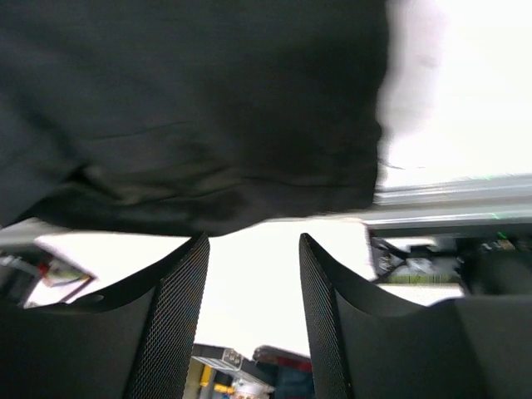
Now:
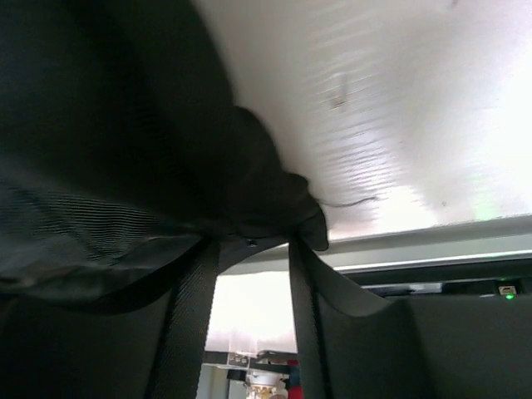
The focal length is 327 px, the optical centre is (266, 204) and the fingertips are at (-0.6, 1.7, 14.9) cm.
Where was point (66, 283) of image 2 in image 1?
[156, 208]
